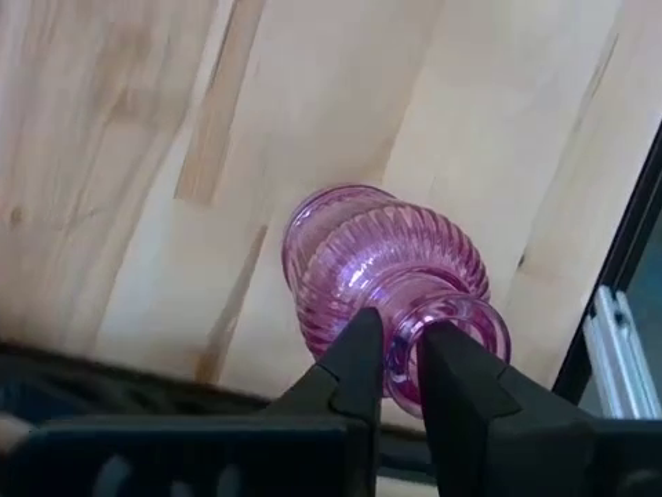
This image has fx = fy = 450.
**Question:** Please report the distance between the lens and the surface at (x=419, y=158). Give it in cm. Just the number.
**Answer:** 21.7

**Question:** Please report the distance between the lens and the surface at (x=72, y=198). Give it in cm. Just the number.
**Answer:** 20.0

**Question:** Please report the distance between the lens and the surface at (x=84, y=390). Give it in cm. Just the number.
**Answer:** 19.1

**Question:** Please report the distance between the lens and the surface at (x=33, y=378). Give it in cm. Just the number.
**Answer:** 18.7

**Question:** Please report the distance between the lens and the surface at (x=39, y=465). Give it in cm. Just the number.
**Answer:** 3.6

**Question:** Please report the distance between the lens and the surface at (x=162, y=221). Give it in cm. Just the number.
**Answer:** 20.7

